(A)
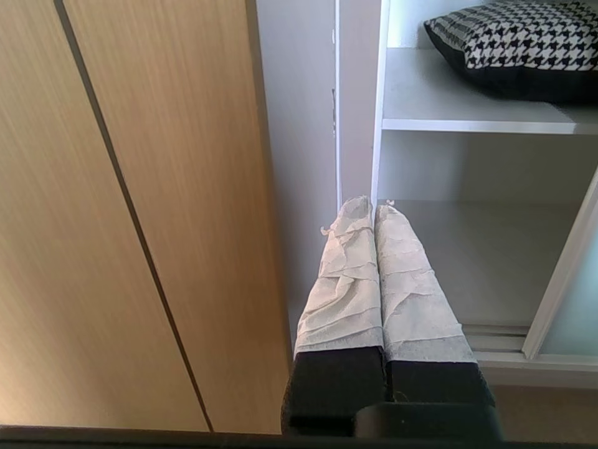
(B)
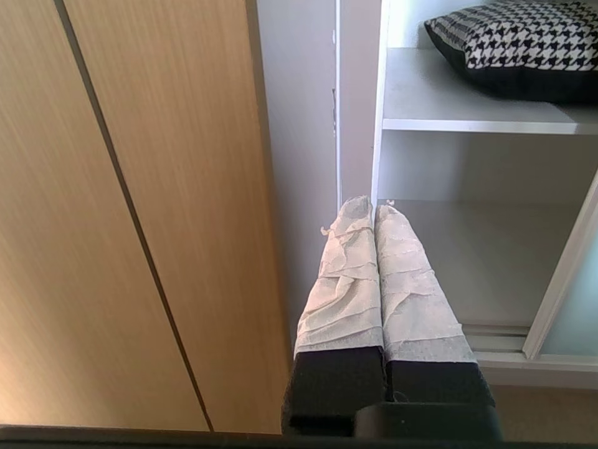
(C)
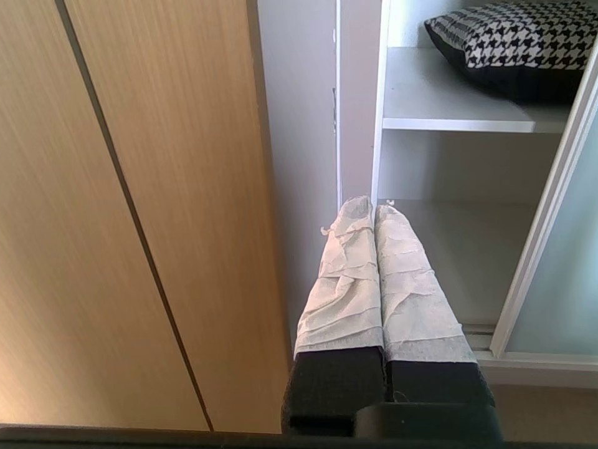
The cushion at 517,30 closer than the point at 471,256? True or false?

true

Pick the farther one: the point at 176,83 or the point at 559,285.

the point at 559,285

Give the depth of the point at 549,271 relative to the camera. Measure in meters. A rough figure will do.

0.63 metres

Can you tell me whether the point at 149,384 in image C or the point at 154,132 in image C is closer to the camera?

the point at 154,132 in image C

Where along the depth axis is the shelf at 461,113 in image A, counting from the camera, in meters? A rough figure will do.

0.63 metres

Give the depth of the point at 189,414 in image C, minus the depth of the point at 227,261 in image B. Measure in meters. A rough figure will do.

0.22 metres

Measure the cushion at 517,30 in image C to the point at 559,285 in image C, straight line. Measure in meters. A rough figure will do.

0.41 metres

